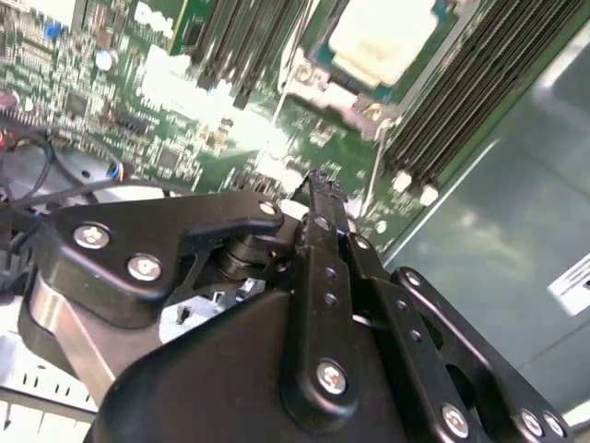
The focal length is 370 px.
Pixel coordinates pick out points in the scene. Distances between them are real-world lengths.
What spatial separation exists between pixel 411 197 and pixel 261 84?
0.120 m

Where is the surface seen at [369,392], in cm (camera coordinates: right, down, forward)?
(1.5, 3.4, 7.1)

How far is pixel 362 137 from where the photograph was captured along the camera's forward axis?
0.219 metres

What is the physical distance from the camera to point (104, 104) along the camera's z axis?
0.208m

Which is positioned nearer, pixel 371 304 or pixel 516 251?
pixel 371 304

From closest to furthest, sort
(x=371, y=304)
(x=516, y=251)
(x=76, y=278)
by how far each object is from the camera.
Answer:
(x=76, y=278) → (x=371, y=304) → (x=516, y=251)

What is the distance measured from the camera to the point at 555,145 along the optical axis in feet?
0.569

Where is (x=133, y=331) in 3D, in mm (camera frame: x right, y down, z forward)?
(-30, 21, 67)

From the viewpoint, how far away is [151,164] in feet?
0.756

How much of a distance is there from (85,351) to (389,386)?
59mm

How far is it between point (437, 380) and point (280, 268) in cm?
5.3

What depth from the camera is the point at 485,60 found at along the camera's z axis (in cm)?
19.2

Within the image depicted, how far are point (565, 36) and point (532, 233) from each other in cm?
10.9

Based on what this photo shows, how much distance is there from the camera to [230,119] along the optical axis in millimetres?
214

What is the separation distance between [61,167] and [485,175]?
0.258m

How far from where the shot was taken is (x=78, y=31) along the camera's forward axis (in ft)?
0.618

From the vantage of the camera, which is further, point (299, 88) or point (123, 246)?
point (299, 88)

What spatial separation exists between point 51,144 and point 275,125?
0.457 ft

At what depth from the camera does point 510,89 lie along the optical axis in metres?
0.201

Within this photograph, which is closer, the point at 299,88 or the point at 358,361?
the point at 358,361

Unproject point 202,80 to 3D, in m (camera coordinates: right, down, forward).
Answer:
(-0.046, -0.071, 0.185)

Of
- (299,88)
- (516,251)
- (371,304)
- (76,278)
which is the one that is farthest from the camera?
(299,88)

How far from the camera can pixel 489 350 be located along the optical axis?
99 millimetres
